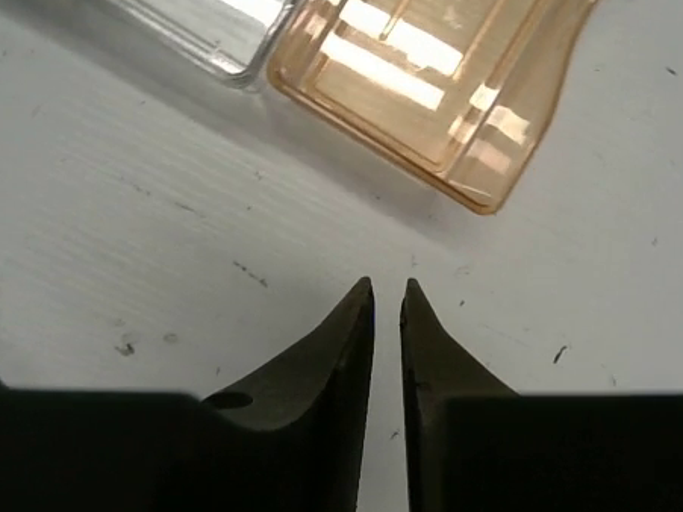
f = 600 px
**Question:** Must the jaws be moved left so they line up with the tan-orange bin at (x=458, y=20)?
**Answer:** no

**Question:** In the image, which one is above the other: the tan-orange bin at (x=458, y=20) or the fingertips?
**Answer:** the tan-orange bin at (x=458, y=20)

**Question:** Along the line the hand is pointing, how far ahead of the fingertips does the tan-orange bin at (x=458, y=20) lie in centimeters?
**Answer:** 13.1 centimeters

